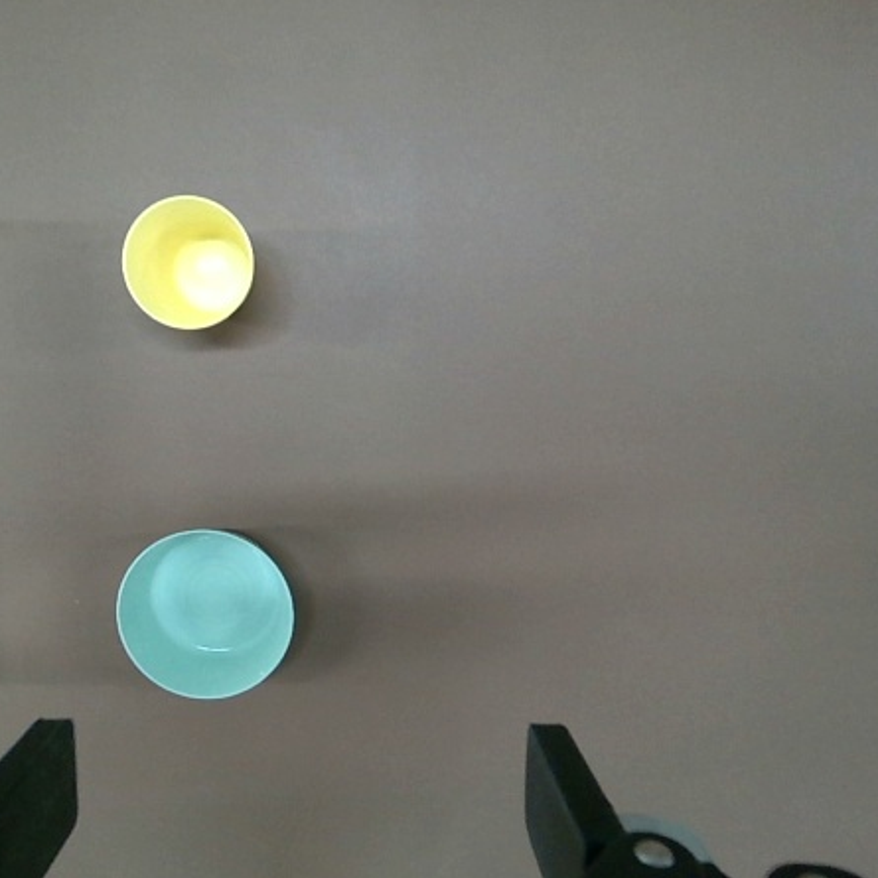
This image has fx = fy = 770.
I'm curious how wide the bowl at pixel column 204, row 616 is.
approximately 120 millimeters
How wide do my fingers need to spread to hold the cup at pixel column 186, row 261?
approximately 89 millimeters
Could you estimate how far the bowl at pixel column 204, row 616 is from the camera?
approximately 547 millimeters
